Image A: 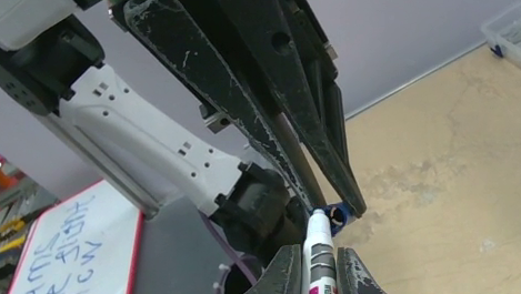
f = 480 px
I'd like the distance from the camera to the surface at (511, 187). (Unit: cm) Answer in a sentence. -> Seen from the camera, the surface at (511, 187) lies at a depth of 51.5 cm.
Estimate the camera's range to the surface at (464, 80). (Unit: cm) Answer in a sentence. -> The z-distance from the camera to the surface at (464, 80) is 69.2 cm.
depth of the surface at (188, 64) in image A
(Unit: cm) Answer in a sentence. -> The surface at (188, 64) in image A is at a depth of 20.2 cm.
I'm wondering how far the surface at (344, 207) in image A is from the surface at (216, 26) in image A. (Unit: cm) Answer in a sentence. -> The straight-line distance between the surface at (216, 26) in image A and the surface at (344, 207) in image A is 9.2 cm.
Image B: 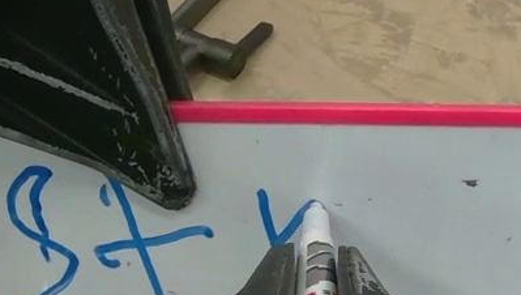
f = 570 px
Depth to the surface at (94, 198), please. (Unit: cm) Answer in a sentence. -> The surface at (94, 198) appears at a camera distance of 19.0 cm.
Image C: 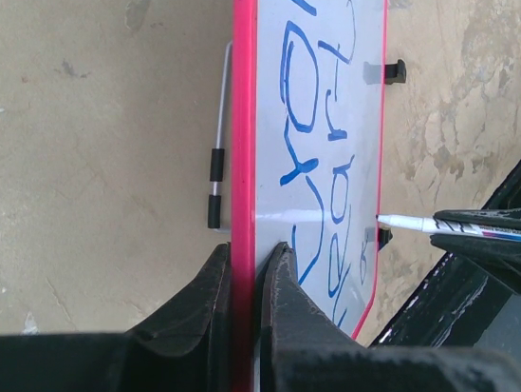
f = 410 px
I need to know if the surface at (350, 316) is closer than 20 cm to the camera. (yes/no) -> No
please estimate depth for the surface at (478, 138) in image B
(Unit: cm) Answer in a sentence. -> The picture puts the surface at (478, 138) in image B at a depth of 16.6 cm.
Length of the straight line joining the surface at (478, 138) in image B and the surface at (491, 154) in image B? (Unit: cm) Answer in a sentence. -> The distance from the surface at (478, 138) in image B to the surface at (491, 154) in image B is 0.7 cm.
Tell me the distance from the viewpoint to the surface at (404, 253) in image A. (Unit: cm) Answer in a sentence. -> Seen from the camera, the surface at (404, 253) in image A lies at a depth of 53.8 cm.
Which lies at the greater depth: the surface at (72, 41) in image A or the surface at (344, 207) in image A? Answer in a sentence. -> Between the surface at (72, 41) in image A and the surface at (344, 207) in image A, the object deeper in the scene is the surface at (72, 41) in image A.
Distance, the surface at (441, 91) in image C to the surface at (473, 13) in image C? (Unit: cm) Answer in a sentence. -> The surface at (473, 13) in image C lies at a distance from the surface at (441, 91) in image C of about 9.4 cm.
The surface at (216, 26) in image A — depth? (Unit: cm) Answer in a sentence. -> The camera sees the surface at (216, 26) in image A at a depth of 20.1 cm.
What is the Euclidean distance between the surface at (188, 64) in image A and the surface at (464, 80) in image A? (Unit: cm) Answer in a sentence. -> The distance from the surface at (188, 64) in image A to the surface at (464, 80) in image A is 59.6 cm.
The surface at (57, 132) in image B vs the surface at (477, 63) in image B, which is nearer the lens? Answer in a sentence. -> Of the surface at (57, 132) in image B and the surface at (477, 63) in image B, the camera is closer to the surface at (57, 132) in image B.
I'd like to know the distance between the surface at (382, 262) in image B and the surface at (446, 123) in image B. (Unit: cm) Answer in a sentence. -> The vector from the surface at (382, 262) in image B to the surface at (446, 123) in image B has a length of 5.2 cm.
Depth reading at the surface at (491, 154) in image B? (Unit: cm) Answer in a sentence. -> The camera's distance to the surface at (491, 154) in image B comes out to 16.7 cm.
